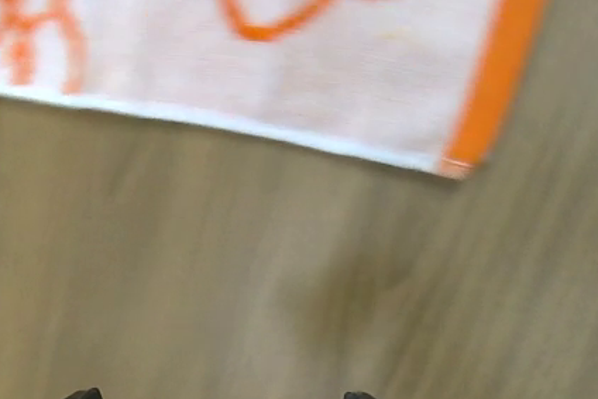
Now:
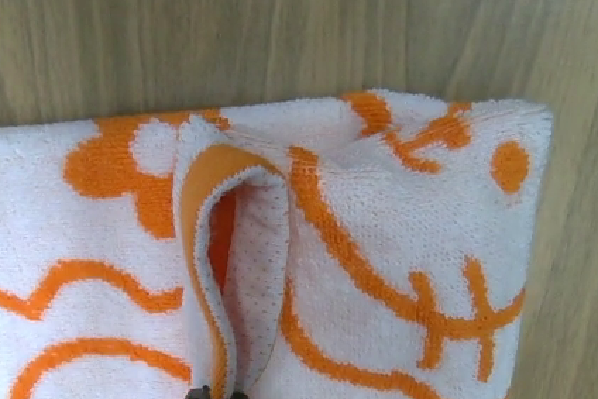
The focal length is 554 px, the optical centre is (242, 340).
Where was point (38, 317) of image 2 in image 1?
out of view
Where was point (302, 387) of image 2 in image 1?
out of view
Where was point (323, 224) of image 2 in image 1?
out of view
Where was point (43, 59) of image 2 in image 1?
out of view
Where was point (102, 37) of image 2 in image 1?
out of view
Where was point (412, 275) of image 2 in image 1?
out of view
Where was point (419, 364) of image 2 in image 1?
out of view
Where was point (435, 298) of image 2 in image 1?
out of view
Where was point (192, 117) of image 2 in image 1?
out of view
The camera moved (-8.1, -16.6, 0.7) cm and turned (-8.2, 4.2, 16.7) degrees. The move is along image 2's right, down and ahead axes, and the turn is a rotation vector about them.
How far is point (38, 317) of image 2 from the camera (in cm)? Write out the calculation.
Same point in image 1: out of view, so can't triangulate
Depth by eye ≈ 19.2 cm
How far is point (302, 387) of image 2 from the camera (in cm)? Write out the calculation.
Same point in image 1: out of view, so can't triangulate
Depth by eye ≈ 16.2 cm
